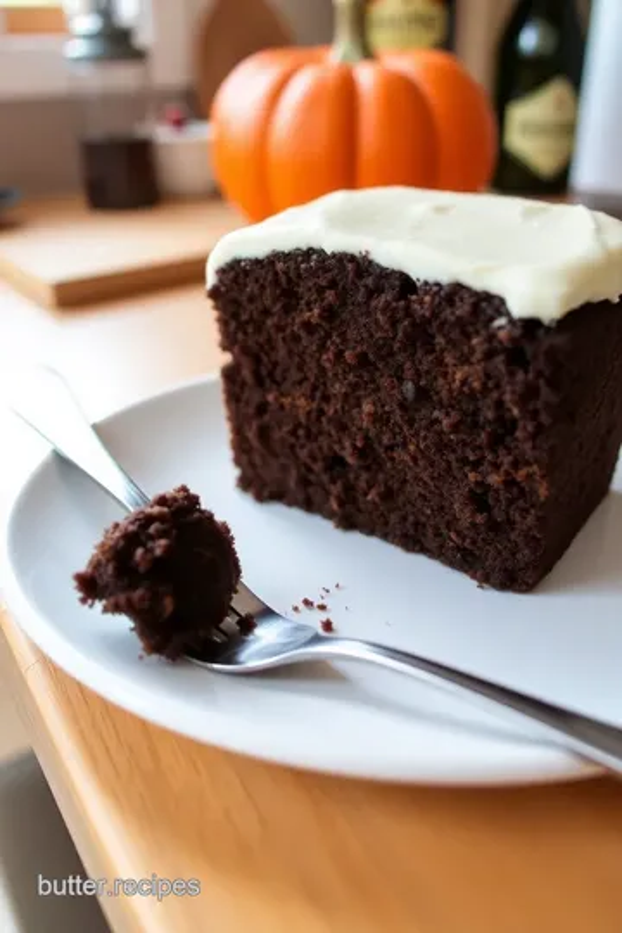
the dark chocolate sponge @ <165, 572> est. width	0.037 m
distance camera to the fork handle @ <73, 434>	0.352 m
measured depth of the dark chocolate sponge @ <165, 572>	0.284 m
